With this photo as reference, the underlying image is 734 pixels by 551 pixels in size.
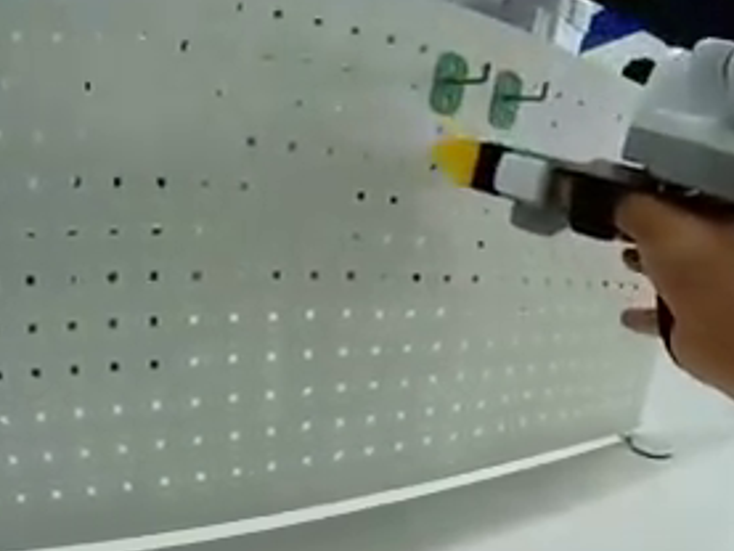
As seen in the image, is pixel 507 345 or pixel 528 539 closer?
pixel 528 539

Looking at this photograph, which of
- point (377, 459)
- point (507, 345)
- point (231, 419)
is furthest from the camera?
point (507, 345)

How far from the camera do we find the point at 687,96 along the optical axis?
20.2 cm

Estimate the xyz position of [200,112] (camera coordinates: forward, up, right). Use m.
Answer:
(0.306, 0.093, -0.101)

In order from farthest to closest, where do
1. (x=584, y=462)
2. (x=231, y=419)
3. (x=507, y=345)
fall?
(x=584, y=462) > (x=507, y=345) > (x=231, y=419)

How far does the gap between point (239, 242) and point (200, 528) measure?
0.627ft

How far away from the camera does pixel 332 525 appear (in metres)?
0.382

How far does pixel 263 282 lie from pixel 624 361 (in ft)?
1.252

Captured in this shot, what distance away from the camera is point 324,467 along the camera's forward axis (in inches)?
15.27

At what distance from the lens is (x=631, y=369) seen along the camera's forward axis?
0.534m

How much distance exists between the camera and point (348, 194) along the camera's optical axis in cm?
35.8

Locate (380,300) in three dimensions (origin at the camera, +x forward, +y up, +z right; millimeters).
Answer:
(384, -17, 9)

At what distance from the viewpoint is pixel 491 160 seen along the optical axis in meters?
0.285

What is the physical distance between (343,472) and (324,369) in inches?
3.26

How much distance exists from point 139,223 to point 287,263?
9.8cm

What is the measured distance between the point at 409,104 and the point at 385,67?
3.1cm

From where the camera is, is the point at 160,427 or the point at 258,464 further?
the point at 258,464

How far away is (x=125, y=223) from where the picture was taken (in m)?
0.300

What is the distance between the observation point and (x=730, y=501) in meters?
0.410

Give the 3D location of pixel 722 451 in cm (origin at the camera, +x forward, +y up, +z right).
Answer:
(52.1, -20.0, 39.7)

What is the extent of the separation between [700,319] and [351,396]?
0.251 m

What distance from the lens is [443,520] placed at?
395 millimetres

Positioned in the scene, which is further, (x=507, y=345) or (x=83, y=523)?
(x=507, y=345)
